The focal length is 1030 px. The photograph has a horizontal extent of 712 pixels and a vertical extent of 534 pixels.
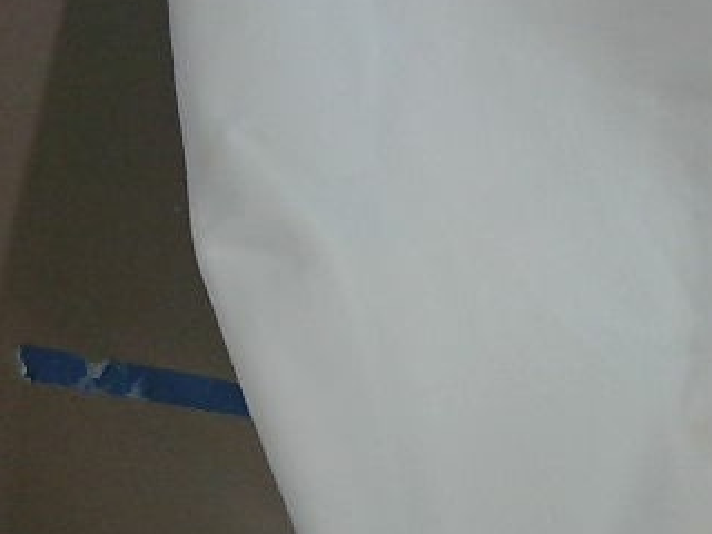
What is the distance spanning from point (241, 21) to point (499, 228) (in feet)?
0.322

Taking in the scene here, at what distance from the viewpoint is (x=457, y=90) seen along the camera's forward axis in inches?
12.13

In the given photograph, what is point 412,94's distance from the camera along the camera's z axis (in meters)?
0.302

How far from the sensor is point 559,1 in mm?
321

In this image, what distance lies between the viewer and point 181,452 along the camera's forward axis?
309 mm

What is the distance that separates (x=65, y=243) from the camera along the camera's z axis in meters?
0.300

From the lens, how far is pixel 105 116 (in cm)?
30.1

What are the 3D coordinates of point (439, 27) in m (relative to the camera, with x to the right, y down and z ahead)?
(0.024, -0.070, 0.308)

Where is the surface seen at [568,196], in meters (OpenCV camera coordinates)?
(0.065, -0.021, 0.319)

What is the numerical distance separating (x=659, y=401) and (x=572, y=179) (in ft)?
0.244

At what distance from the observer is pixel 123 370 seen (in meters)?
0.303

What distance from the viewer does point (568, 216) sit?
1.047 ft

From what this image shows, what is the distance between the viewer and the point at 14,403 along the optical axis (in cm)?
29.7

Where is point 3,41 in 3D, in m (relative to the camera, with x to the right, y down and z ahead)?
(-0.099, -0.063, 0.294)

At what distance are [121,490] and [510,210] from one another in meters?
0.144
